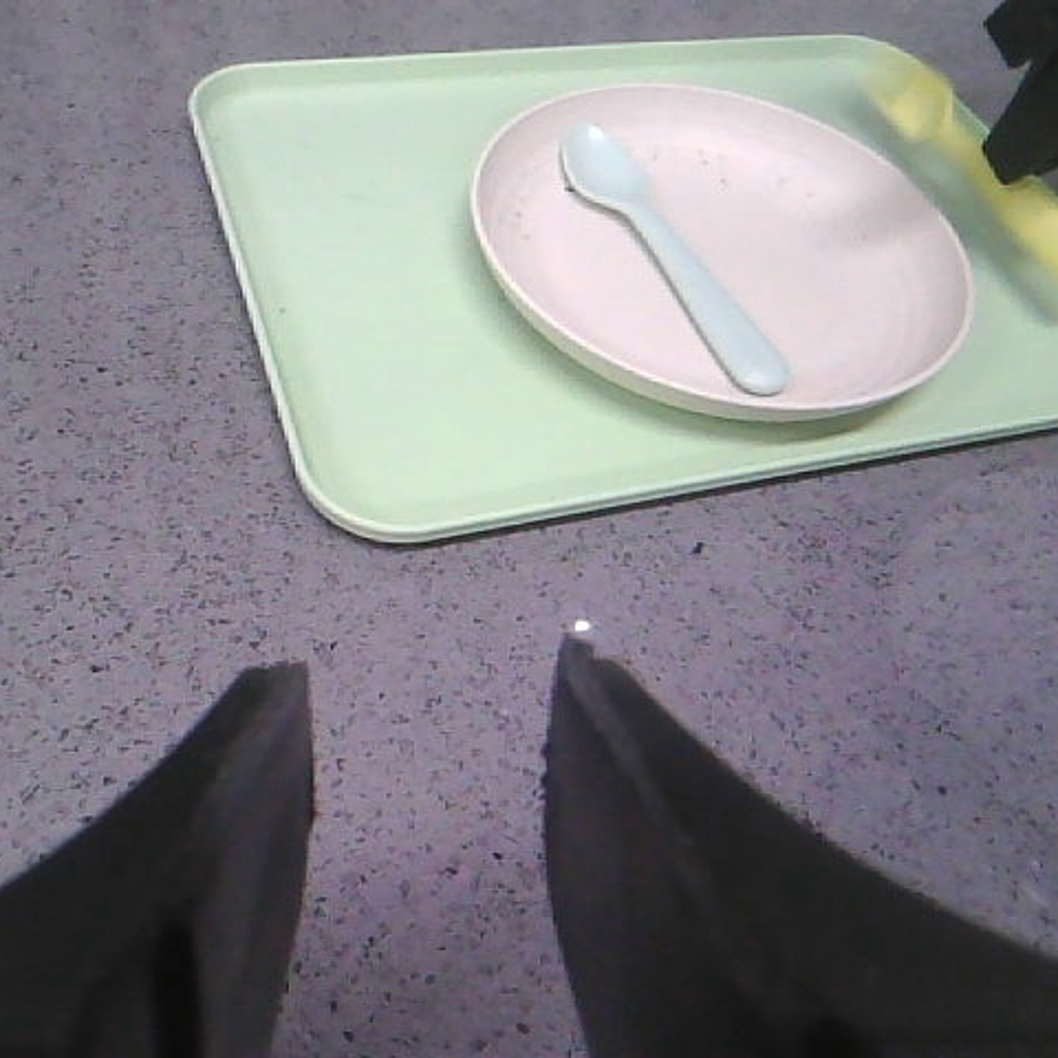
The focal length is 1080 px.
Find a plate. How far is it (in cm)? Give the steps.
Location: (851, 270)
Edges: (473, 191), (971, 315)
Size in the image = sqrt((971 - 473)**2 + (315 - 191)**2) = 513 px
Actual size ~ 19.5 cm
Distance from the camera = focal length * actual size / size in the image = 1080 * 19.5 / 513 = 41.1 cm
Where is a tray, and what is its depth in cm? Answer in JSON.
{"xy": [435, 419], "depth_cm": 38.2}
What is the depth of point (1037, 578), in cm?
37.2
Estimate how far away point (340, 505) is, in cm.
35.1
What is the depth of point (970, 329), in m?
0.448
